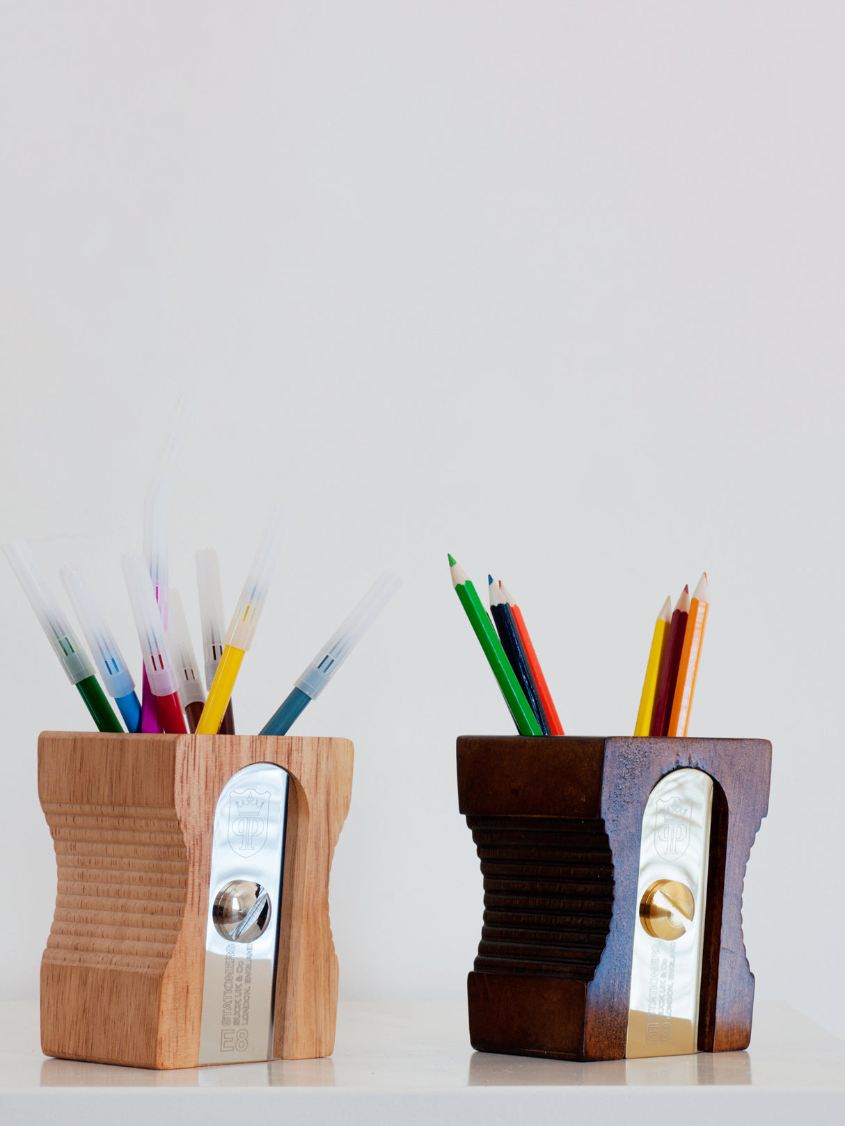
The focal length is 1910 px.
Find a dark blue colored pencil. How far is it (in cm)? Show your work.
Position in the image: (516, 652)
Opposite edges: (488, 575), (546, 734)
Apparent size = √((546 − 488)² + (734 − 575)²) = 169 px
Actual size ≈ 5.6 cm
Depth = focal length × actual size / apparent size = 1910 × 5.6 / 169 = 63.3 cm
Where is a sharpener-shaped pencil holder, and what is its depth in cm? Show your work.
Position in the image: (191, 896)
Opposite edges: (174, 1065), (207, 736)
Apparent size = √((207 − 174)² + (1065 − 736)²) = 331 px
Actual size ≈ 10.1 cm
Depth = focal length × actual size / apparent size = 1910 × 10.1 / 331 = 58.3 cm
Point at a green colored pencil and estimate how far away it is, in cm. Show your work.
Position in the image: (493, 652)
Opposite edges: (449, 557), (532, 733)
Apparent size = √((532 − 449)² + (733 − 557)²) = 195 px
Actual size ≈ 6.4 cm
Depth = focal length × actual size / apparent size = 1910 × 6.4 / 195 = 62.7 cm
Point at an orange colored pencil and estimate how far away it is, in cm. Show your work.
Position in the image: (690, 659)
Opposite edges: (676, 734), (706, 571)
Apparent size = √((706 − 676)² + (734 − 571)²) = 166 px
Actual size ≈ 5.5 cm
Depth = focal length × actual size / apparent size = 1910 × 5.5 / 166 = 63.3 cm
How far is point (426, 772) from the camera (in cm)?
75.3
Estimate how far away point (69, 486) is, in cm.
74.5
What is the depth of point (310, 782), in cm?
60.3
